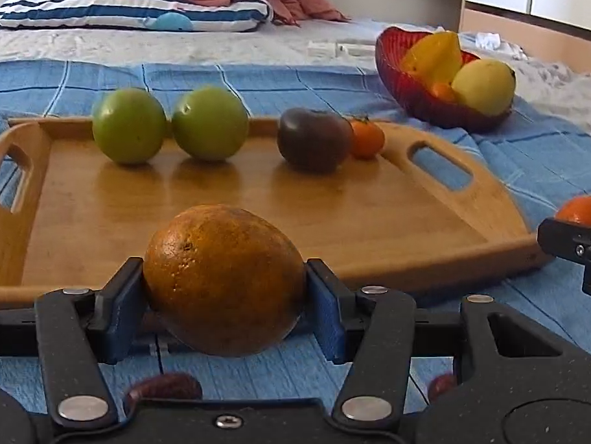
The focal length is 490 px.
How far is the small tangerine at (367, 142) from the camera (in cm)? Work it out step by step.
Real size: about 3.6 cm
Opposite edges: (366, 119), (369, 159)
Size in pixels = sqrt((369 - 366)^2 + (159 - 119)^2) = 40 px
Distance from the camera = focal length * real size / size in pixels = 490 * 3.6 / 40 = 44.1 cm
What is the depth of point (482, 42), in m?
1.36
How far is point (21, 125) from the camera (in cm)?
36.8
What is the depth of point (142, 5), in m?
1.12
